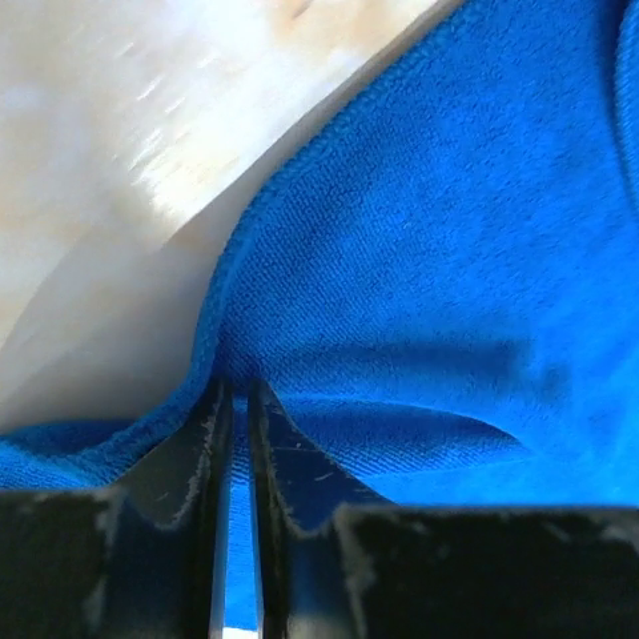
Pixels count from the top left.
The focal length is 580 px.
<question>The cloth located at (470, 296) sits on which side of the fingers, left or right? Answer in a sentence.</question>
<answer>The cloth located at (470, 296) lies to the gripper's right.</answer>
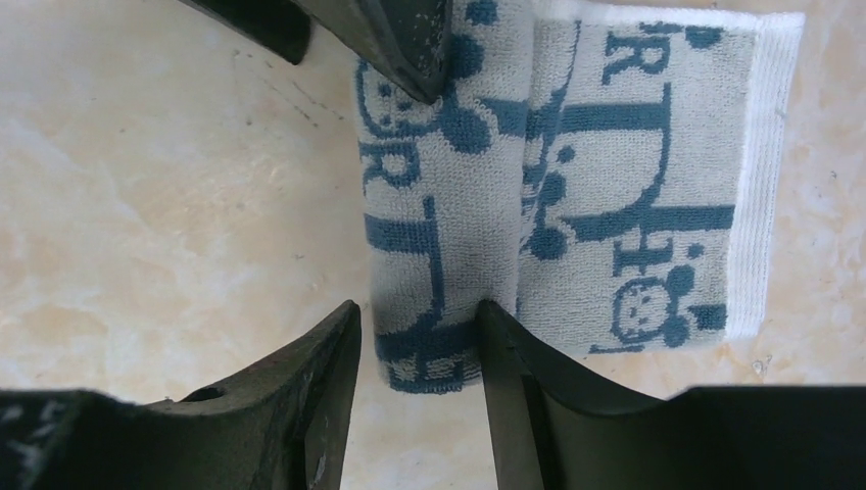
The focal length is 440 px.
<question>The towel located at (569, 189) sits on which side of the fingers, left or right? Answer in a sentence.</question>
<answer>The towel located at (569, 189) lies to the gripper's right.</answer>
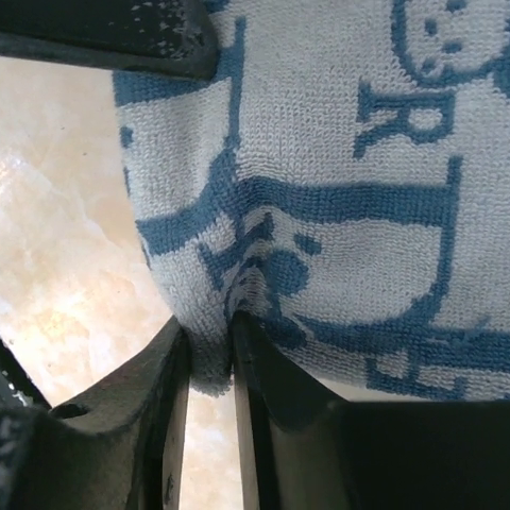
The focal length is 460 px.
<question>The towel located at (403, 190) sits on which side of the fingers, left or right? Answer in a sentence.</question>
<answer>The towel located at (403, 190) lies to the gripper's right.</answer>
